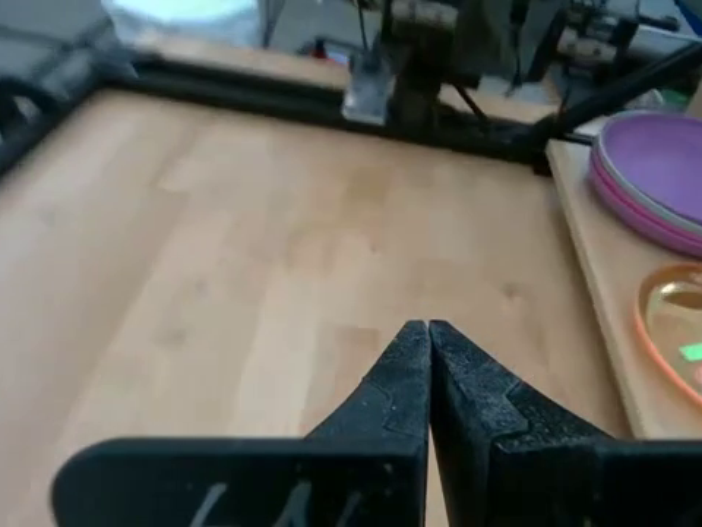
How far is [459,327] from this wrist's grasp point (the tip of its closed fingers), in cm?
28.8

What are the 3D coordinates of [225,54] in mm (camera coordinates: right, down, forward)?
(-167, -281, 653)

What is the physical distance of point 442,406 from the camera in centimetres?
8.6

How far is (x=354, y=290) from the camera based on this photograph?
40.1 centimetres

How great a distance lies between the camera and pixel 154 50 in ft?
2.051

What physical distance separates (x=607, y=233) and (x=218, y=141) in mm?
411

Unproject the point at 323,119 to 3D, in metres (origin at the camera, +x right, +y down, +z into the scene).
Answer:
(-0.031, -0.171, 0.569)

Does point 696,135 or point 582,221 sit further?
point 696,135

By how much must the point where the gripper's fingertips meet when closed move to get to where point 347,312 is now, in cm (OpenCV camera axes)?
(-2.0, 1.9, 27.5)

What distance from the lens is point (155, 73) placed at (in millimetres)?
586

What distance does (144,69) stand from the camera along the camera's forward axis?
0.589 meters

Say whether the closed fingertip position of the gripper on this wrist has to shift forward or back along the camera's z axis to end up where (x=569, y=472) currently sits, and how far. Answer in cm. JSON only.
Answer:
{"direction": "back", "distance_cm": 6.9}

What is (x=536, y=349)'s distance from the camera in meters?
0.378

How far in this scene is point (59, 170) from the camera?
46.5 cm

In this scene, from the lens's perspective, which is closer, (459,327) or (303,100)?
(459,327)

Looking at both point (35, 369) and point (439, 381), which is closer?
point (439, 381)

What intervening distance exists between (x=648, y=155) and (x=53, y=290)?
560 mm

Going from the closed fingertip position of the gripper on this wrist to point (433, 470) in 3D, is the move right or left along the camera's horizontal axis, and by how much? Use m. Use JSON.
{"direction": "right", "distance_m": 0.035}

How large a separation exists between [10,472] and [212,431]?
108 millimetres

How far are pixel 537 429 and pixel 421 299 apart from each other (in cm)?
34.5

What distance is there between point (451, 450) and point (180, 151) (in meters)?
0.492

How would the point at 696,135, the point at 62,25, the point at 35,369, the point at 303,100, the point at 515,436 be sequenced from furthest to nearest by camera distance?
the point at 62,25 > the point at 303,100 > the point at 696,135 > the point at 35,369 > the point at 515,436

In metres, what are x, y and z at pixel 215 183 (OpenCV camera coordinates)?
(-0.132, -0.078, 0.479)

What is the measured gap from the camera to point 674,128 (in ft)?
1.583

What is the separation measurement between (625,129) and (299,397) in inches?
16.75

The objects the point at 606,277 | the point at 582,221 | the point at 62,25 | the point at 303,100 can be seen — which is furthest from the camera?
the point at 62,25

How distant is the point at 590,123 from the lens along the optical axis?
0.552 m
